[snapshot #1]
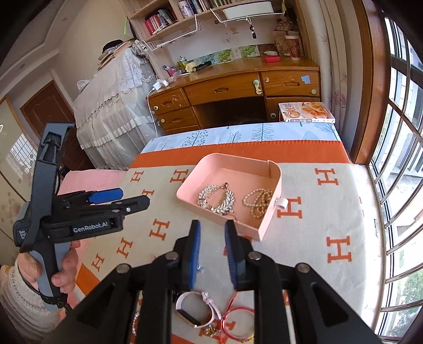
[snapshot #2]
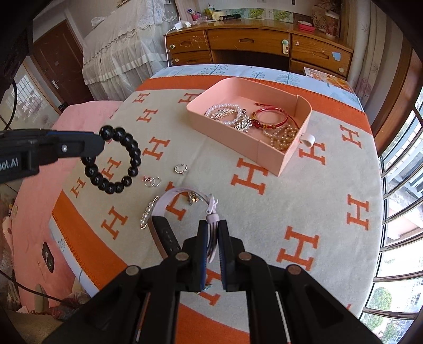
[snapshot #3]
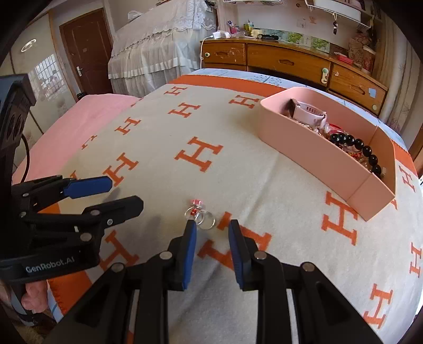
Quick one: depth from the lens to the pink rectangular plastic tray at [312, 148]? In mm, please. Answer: 135 millimetres
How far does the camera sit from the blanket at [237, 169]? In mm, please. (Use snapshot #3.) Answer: 168 millimetres
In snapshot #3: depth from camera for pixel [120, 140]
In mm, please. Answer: 235 millimetres
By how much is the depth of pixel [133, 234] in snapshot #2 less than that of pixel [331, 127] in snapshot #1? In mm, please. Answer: 139 millimetres
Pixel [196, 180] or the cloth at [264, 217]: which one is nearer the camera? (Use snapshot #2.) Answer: The cloth at [264, 217]
